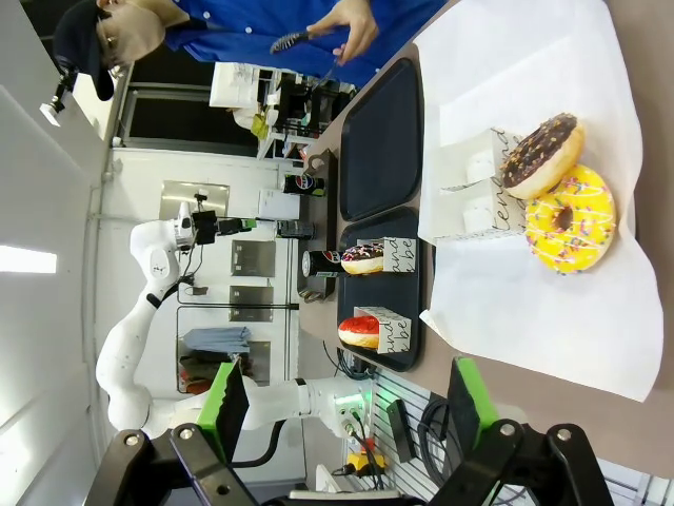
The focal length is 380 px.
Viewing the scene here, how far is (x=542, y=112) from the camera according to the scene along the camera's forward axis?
329 mm

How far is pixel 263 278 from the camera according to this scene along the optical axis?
4.363 m

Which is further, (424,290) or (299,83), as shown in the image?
(299,83)

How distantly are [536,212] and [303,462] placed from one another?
4.389 meters

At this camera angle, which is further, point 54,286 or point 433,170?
point 54,286

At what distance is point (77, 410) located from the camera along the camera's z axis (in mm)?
3121

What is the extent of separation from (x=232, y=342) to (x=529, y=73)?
427.2cm

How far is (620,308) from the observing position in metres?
0.241

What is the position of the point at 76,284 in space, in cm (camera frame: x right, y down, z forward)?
(-271.6, 24.5, 331.0)

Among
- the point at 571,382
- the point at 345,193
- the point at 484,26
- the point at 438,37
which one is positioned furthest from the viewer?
the point at 345,193

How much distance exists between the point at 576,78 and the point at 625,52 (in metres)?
0.060

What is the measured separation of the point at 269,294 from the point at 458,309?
4.064 meters

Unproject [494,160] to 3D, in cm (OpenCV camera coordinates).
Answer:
(15.2, -9.6, 33.9)

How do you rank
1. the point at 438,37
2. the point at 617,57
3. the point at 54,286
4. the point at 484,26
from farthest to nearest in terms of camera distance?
the point at 54,286, the point at 438,37, the point at 484,26, the point at 617,57

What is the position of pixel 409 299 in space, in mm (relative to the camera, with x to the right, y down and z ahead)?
(113, 62, 592)

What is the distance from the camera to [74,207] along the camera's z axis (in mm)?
3173

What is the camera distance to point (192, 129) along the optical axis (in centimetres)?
419.3

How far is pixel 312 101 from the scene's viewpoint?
2.655 meters

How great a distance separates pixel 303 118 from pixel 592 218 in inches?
106.87

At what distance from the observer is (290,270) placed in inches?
175.16

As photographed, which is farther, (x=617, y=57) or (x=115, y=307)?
(x=115, y=307)

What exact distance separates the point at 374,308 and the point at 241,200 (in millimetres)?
3926

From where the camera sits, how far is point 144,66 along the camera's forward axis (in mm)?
4002
